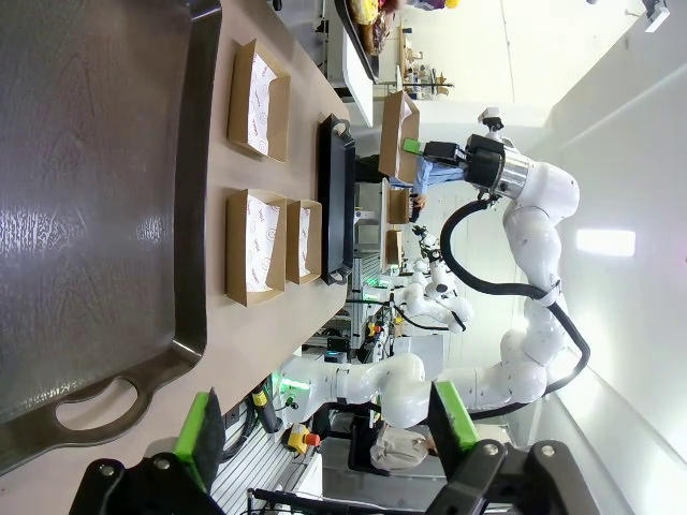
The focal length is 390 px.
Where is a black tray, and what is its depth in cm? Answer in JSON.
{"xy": [330, 171], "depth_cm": 84.0}
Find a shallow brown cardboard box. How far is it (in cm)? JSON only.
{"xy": [313, 260], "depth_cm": 78.2}
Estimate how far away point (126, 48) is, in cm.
24.9
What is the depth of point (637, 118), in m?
2.07
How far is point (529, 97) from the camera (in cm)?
388.4
